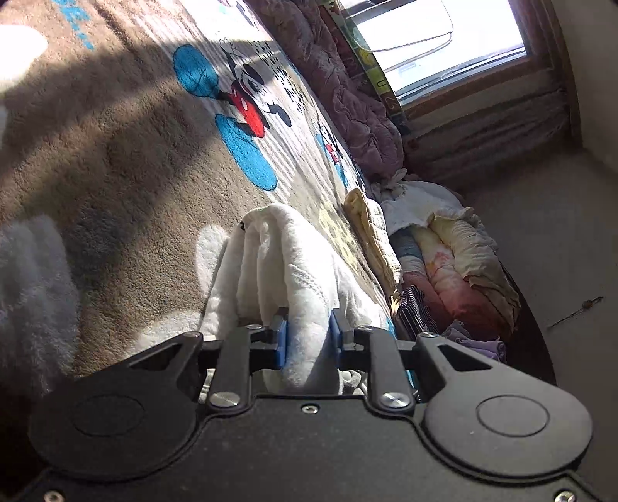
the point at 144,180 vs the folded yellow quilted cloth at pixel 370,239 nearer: point at 144,180
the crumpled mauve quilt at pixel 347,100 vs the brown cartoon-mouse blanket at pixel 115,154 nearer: brown cartoon-mouse blanket
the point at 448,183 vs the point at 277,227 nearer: point at 277,227
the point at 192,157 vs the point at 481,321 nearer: point at 192,157
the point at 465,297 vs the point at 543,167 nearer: point at 465,297
